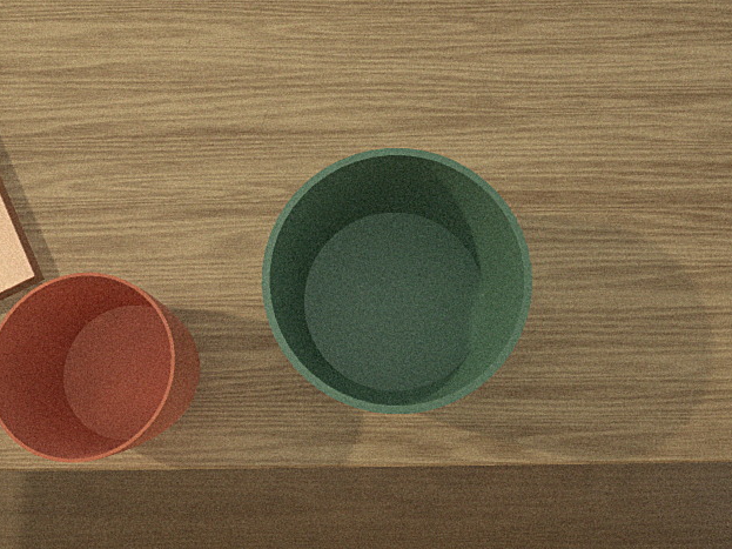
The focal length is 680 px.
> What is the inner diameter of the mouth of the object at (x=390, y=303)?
About 0.130 m.
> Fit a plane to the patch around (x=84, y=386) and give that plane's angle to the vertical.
About 90°.
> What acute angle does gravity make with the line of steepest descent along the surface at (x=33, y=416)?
About 4°.
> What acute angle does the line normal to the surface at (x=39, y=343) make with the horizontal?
About 5°.
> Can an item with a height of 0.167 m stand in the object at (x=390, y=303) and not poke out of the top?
No.
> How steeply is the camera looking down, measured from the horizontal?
About 79°.
